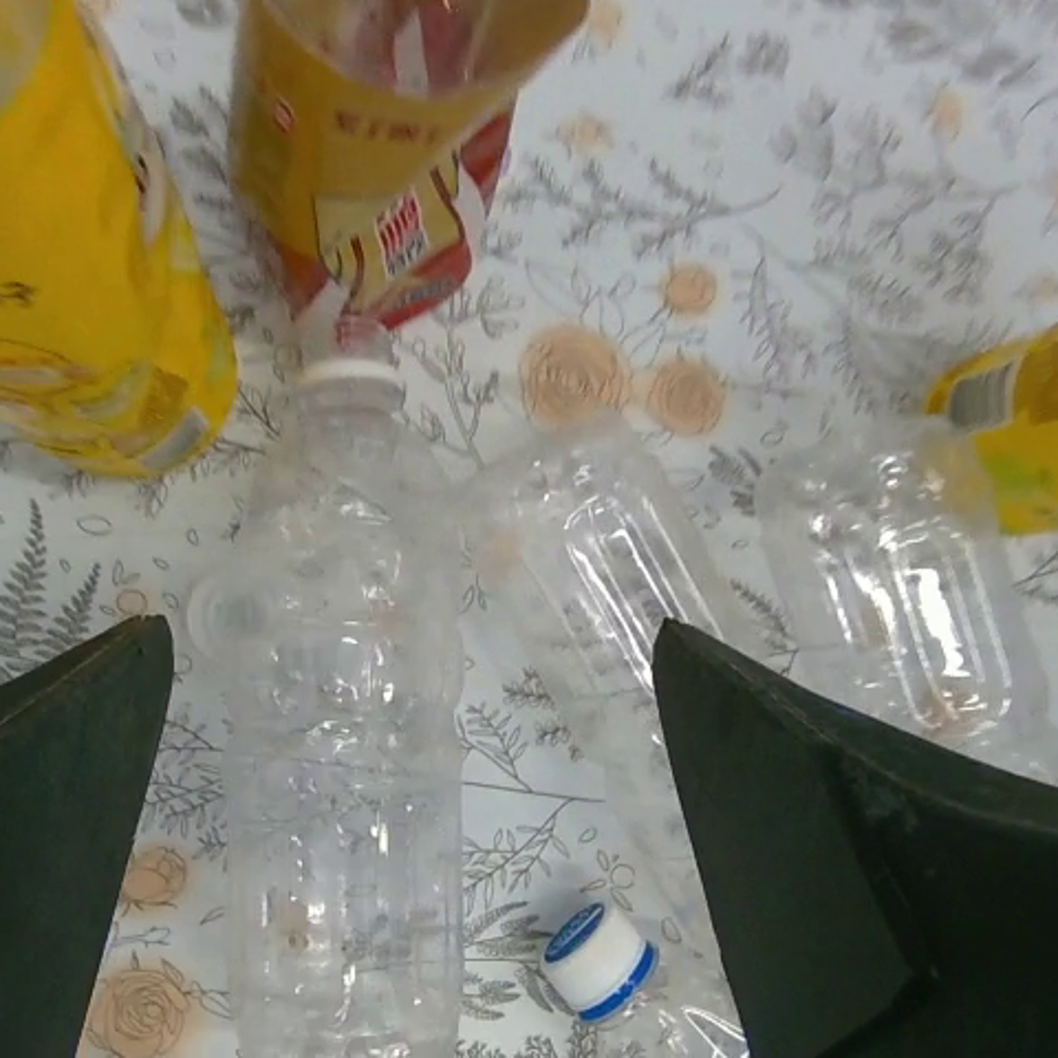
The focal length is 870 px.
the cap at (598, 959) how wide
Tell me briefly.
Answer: Just about 0.029 m.
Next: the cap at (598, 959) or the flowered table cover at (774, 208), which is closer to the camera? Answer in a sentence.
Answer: The nearer one is the cap.
